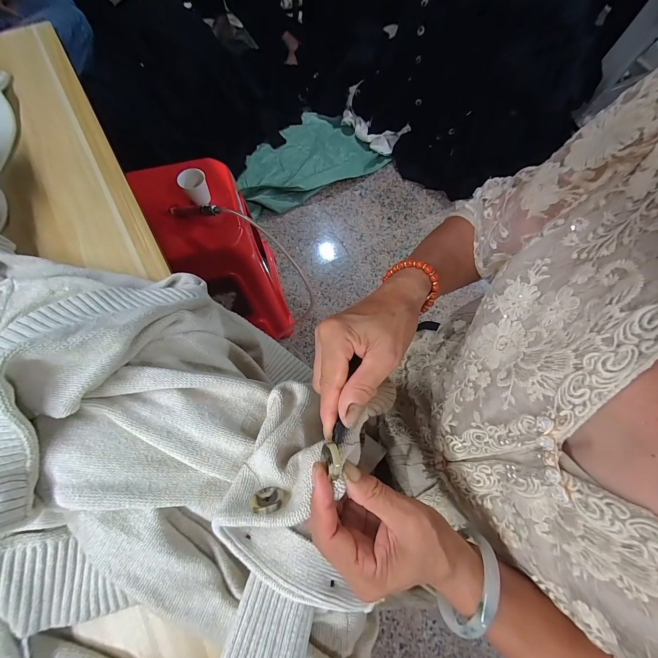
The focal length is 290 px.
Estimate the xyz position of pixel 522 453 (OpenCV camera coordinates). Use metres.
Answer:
(0.155, 0.099, 0.233)

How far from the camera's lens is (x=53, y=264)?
1.181 ft

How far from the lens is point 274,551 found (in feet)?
0.800

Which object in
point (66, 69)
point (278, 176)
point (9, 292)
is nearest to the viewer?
point (9, 292)

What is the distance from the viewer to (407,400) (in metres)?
0.392

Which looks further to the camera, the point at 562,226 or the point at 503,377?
the point at 503,377

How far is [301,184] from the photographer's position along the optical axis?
1322mm

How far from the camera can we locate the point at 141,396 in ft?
0.893

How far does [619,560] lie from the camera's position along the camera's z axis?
0.560 ft

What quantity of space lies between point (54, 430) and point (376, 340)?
28.5 cm

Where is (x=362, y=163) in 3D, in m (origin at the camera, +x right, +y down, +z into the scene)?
(0.164, -0.818, 1.440)

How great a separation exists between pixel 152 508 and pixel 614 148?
41.0cm

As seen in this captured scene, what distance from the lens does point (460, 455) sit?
0.935 feet

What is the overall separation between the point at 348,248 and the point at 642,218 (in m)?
1.149

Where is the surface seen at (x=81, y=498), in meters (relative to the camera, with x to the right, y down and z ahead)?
(-0.194, 0.132, 0.228)

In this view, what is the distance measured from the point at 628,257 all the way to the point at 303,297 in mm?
1049

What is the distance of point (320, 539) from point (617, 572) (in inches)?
6.98

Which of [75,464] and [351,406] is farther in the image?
[75,464]

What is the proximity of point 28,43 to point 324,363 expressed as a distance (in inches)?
33.34

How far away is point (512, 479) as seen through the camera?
0.234 m

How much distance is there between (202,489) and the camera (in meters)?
0.258

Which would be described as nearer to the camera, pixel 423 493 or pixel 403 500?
pixel 403 500

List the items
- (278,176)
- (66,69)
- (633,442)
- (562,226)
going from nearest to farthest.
(633,442) → (562,226) → (66,69) → (278,176)
